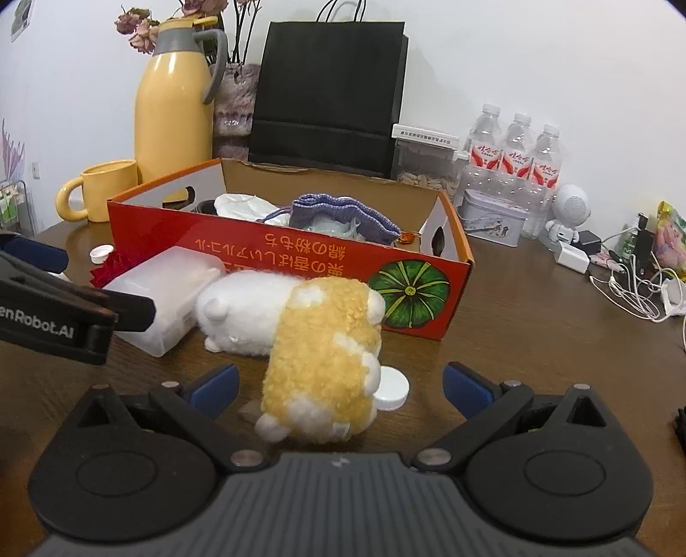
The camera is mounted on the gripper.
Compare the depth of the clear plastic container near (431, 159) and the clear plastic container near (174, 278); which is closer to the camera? clear plastic container near (174, 278)
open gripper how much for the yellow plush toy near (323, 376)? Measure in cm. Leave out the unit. 5.2
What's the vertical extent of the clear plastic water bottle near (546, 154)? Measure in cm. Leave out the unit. 21.5
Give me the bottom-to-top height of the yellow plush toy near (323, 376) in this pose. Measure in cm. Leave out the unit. 5.9
